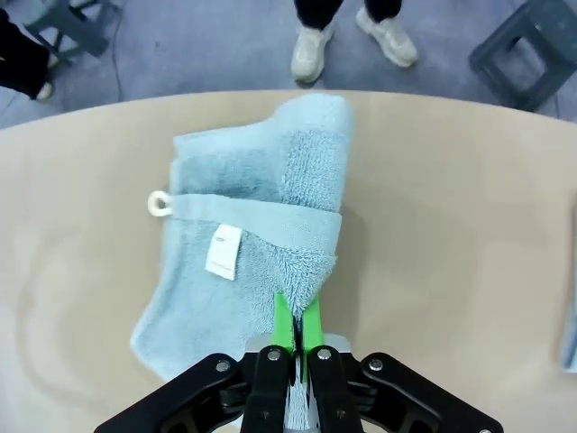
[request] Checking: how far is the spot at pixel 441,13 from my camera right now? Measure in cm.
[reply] approx. 108.1 centimeters
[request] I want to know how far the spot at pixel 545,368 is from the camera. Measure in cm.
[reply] approx. 21.3 centimeters
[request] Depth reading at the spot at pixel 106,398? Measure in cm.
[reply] approx. 27.7 centimeters
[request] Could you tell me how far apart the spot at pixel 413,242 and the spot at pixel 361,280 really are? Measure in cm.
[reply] approx. 4.9 centimeters
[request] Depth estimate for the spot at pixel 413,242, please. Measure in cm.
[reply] approx. 23.6 centimeters
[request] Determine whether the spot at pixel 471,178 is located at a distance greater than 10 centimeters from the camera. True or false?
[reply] true
